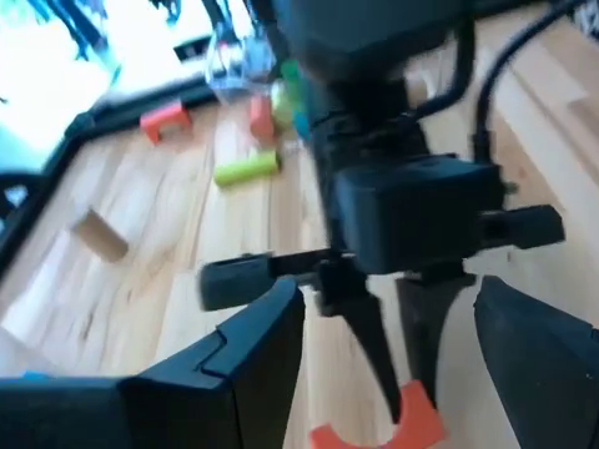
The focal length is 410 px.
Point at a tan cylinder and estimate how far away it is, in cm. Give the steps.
Position in the image: (101, 238)
Opposite edges: (79, 217), (120, 258)
Size in pixels = √((120 - 79)² + (258 - 217)²) = 58 px
Physical size ≈ 6.0 cm
Distance from the camera = focal length · physical size / size in pixels = 410 · 6.0 / 58 = 42.4 cm
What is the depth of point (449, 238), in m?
0.142
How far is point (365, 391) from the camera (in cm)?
27.2
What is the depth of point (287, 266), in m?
0.203
